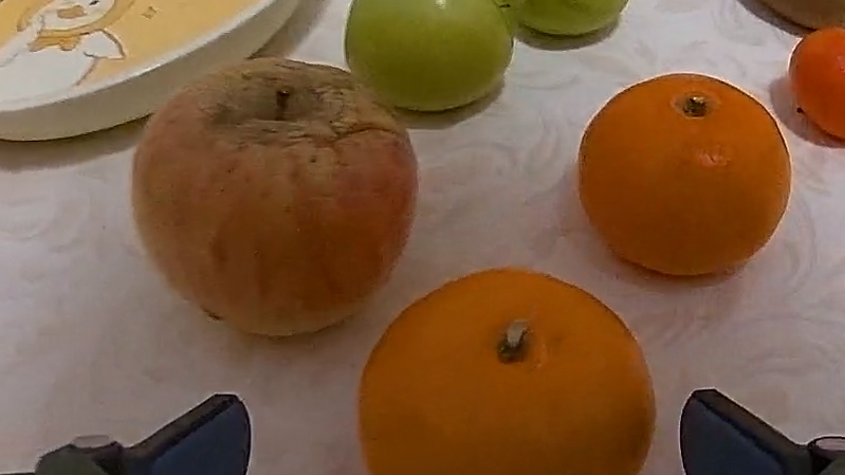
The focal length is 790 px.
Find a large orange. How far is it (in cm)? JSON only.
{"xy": [504, 393], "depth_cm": 14.1}
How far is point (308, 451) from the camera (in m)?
0.18
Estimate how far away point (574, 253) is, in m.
0.22
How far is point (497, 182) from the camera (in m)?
0.24
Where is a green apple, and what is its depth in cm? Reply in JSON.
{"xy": [427, 39], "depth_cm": 23.8}
